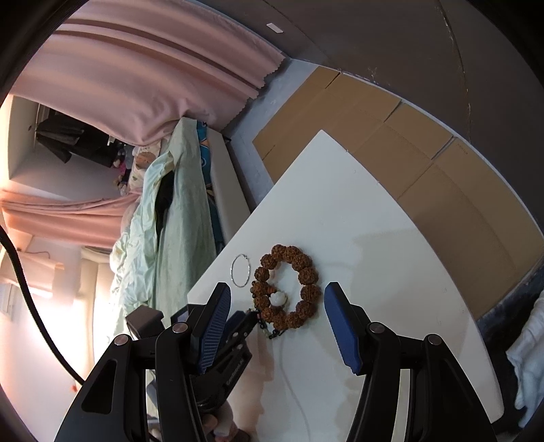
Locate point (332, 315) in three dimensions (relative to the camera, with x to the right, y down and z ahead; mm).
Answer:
(29, 41, 98)

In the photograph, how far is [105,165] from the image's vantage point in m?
1.54

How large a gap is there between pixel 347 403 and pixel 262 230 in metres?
0.23

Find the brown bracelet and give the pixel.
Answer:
(287,286)

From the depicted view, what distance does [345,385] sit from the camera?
0.15 metres

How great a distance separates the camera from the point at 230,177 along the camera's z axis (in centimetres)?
99.9

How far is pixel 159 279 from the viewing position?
64.9 centimetres

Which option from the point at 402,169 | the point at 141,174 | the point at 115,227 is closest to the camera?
the point at 402,169

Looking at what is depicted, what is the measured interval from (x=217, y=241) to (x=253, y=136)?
2.825ft

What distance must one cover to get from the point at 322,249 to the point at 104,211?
6.941 feet

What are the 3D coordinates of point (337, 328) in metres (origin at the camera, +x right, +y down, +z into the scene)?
(0.030, 0.045, 0.090)

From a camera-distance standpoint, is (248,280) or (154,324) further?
(248,280)

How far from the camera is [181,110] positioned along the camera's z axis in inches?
46.45

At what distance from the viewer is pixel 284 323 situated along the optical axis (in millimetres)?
202

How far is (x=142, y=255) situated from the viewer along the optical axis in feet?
2.48

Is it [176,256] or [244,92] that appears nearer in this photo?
[176,256]

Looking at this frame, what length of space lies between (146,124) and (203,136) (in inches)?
18.19

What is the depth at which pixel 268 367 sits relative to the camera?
22.2 centimetres
